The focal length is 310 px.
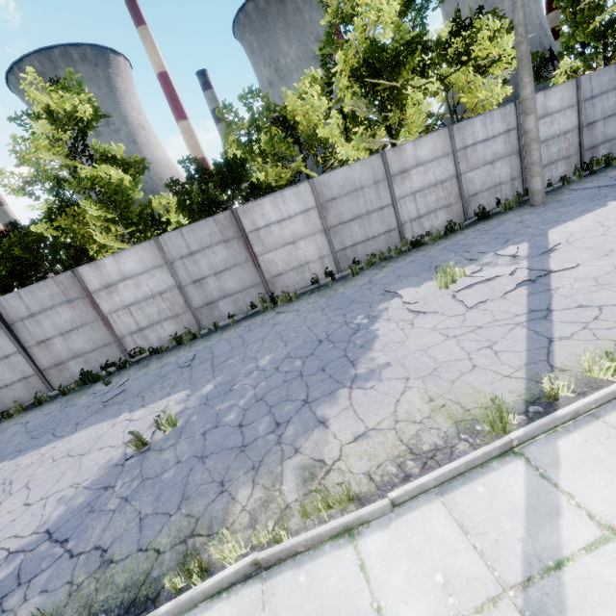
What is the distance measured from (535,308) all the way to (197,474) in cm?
654

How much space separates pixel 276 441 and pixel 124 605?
2.43 meters

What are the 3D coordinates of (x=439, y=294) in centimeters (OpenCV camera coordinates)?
(326, -35, 764)

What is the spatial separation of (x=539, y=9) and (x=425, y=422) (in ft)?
386

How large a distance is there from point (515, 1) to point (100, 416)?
17.1 meters

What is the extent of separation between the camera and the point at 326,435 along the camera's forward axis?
4625mm

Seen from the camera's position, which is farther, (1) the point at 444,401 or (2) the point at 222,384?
(2) the point at 222,384

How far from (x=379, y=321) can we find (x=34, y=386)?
12514 millimetres

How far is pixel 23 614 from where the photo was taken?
370cm

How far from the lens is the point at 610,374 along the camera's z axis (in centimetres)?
378

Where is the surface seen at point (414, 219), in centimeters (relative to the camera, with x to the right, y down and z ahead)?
(428, -354, 1238)

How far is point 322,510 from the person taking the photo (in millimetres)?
3451

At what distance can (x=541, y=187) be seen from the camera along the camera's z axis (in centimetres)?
1113

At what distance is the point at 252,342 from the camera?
906 cm

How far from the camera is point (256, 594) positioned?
3.02m

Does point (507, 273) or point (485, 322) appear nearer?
point (485, 322)

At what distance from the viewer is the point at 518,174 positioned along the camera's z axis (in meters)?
12.8

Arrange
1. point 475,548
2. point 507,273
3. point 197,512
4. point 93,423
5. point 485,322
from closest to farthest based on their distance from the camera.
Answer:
point 475,548, point 197,512, point 485,322, point 507,273, point 93,423

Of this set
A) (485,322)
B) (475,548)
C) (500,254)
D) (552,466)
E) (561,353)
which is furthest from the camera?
(500,254)

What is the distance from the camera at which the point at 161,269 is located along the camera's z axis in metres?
11.1

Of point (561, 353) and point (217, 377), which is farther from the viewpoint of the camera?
point (217, 377)

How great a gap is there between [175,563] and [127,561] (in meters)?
0.77

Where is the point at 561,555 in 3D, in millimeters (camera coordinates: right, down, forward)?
(2063, 2016, 2506)
